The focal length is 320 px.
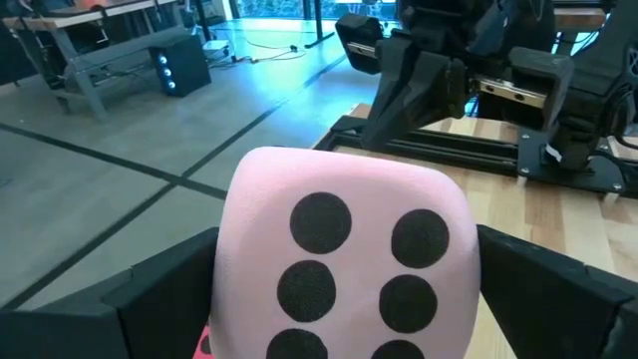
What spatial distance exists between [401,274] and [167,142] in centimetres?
277.3

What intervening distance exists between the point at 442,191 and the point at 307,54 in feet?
14.26

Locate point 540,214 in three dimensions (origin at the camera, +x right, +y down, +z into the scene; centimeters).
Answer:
(29.2, 4.3, 42.6)

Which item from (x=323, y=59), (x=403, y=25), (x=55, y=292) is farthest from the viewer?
(x=323, y=59)

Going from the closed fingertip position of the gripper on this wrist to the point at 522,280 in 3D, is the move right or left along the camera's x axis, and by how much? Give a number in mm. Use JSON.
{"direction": "right", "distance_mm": 41}

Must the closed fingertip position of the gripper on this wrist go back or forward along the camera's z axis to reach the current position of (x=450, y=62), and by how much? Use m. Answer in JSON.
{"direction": "forward", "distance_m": 0.103}

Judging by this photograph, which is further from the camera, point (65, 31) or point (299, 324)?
point (65, 31)

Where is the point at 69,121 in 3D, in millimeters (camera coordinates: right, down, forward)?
(-2386, -584, 3028)

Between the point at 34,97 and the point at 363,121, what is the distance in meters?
4.57

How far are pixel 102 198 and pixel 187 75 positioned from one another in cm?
178.9

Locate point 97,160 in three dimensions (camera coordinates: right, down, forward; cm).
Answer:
(-167.8, -17.1, 239.9)

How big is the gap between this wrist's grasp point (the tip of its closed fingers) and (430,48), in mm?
185

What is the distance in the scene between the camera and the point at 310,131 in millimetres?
2497

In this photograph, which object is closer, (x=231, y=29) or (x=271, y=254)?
(x=271, y=254)

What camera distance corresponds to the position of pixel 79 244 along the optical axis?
1690mm

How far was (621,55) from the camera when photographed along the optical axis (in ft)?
1.20

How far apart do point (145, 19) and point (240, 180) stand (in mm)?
3907

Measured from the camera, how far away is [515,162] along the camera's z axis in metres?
0.49

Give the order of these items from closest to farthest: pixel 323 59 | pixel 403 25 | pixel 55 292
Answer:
pixel 403 25, pixel 55 292, pixel 323 59

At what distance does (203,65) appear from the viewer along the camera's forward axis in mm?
3453

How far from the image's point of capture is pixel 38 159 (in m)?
2.48

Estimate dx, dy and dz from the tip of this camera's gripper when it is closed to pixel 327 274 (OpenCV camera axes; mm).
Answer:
(-8, 6, -21)

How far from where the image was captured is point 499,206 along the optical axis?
445mm

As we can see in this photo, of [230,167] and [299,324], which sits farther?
[230,167]

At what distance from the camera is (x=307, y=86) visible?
325.3 cm

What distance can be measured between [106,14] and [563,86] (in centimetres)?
355.0

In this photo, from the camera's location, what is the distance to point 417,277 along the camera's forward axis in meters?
0.09
